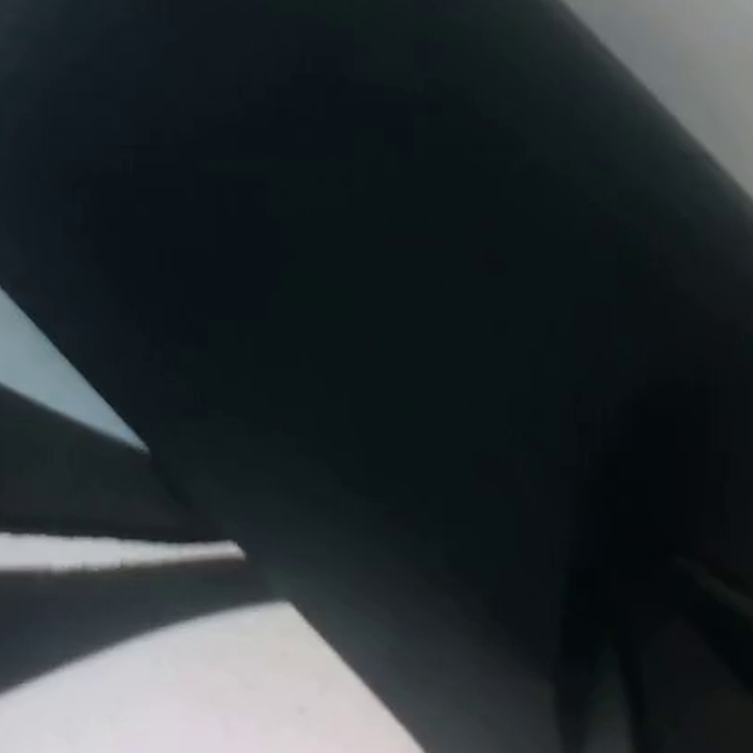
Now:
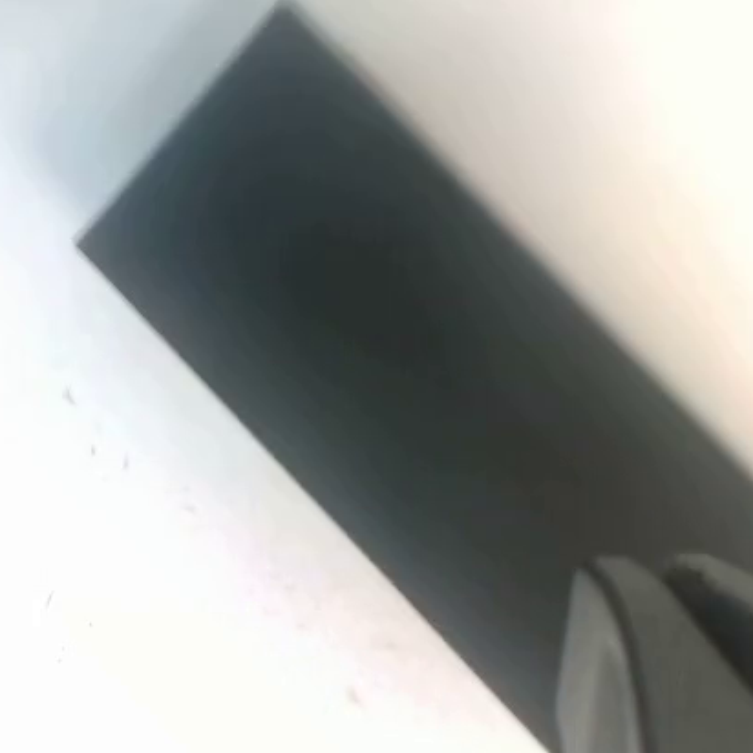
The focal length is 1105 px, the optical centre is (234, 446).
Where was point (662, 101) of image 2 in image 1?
out of view
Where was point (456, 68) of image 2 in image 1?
out of view
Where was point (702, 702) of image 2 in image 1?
on the gripper
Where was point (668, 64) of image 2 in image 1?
out of view
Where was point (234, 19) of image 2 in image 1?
out of view
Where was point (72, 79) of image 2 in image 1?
out of view
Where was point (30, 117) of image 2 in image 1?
out of view
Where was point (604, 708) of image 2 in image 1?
on the gripper
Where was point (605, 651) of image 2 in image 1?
on the gripper
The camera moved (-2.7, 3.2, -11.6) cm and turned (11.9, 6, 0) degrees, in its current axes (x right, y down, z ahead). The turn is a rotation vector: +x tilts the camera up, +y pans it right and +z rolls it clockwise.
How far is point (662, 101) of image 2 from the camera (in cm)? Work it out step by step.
In image 1: out of view, so can't triangulate
Estimated depth ≈ 26.6 cm
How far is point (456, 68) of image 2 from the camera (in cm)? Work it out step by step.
In image 1: out of view, so can't triangulate
Estimated depth ≈ 27.8 cm
